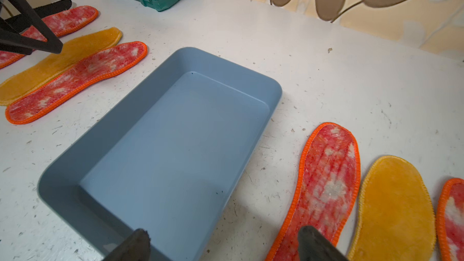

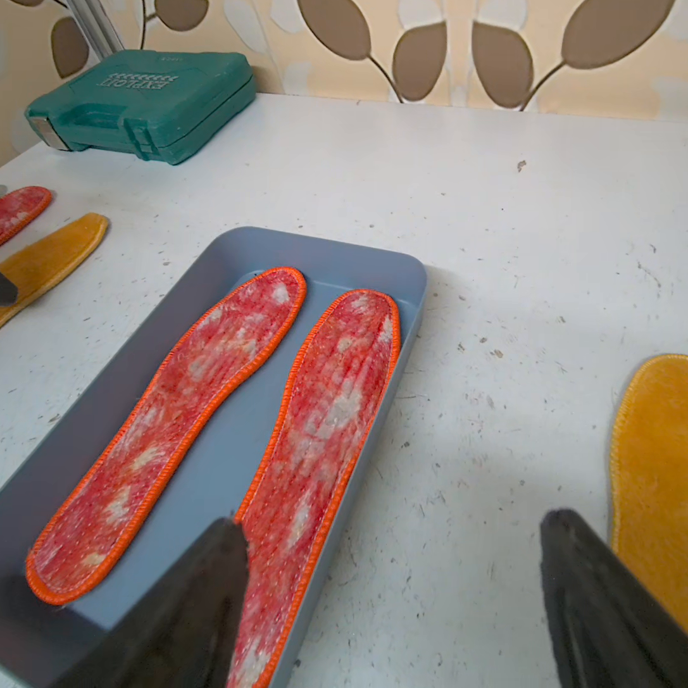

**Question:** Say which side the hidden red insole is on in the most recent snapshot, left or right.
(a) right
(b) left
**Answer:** (b) left

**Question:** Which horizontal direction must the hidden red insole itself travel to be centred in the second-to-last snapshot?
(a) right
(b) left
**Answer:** (b) left

